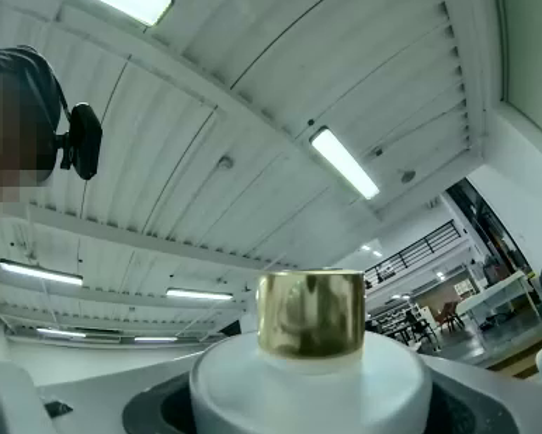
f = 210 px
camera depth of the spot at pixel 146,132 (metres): 1.6
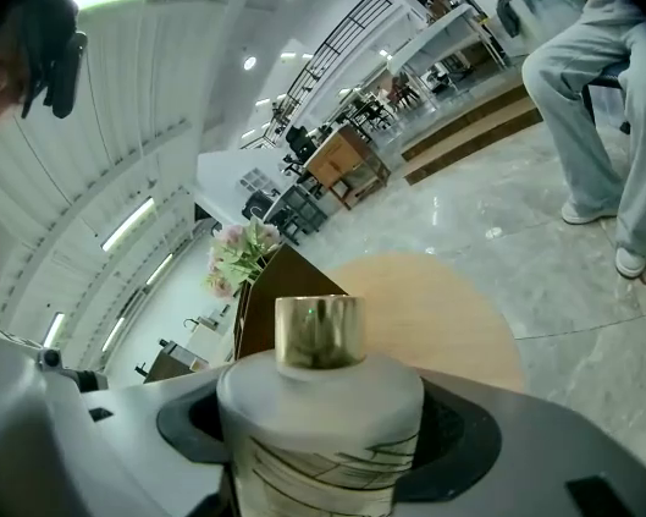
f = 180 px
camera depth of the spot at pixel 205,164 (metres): 4.0
